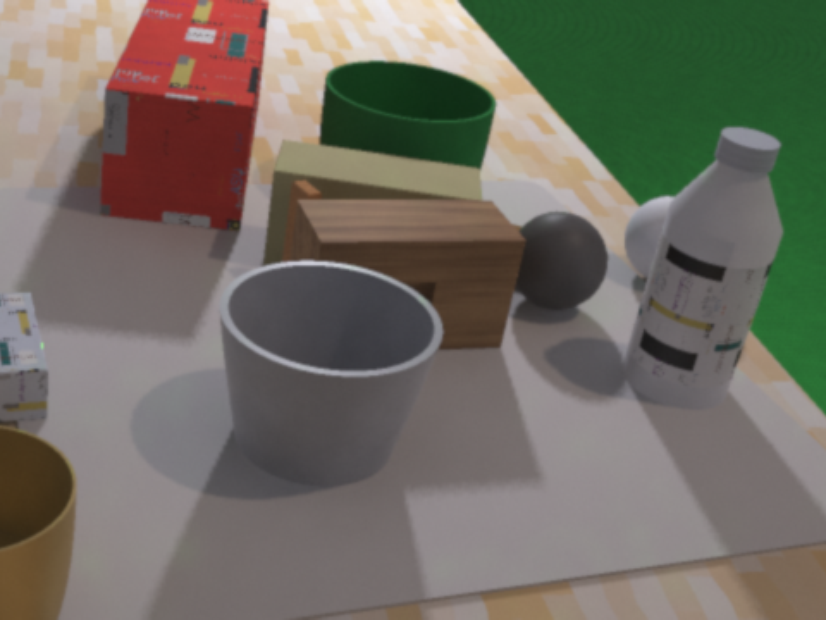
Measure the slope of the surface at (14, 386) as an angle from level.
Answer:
90 degrees
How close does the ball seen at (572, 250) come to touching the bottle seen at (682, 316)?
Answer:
3.8 centimetres
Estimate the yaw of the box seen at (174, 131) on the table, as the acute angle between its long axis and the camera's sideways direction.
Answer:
86 degrees
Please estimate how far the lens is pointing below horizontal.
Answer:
29 degrees
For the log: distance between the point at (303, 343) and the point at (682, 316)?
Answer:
20.4 centimetres
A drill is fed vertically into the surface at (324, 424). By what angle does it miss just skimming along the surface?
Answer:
11 degrees
